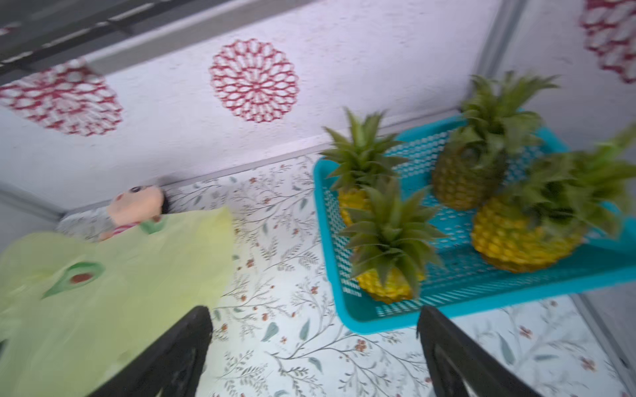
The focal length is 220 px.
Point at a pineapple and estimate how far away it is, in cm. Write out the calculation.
Position in the image: (471, 166)
Edge pixels: (463, 210), (521, 77)
Apparent span = √((521 - 463)² + (210 - 77)²) = 145 px
Physical span ≈ 19.0 cm
Distance = focal length × physical span / apparent span = 220 × 19.0 / 145 = 28.8 cm
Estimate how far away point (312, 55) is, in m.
0.42
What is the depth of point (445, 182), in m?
0.36
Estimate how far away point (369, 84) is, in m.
0.48
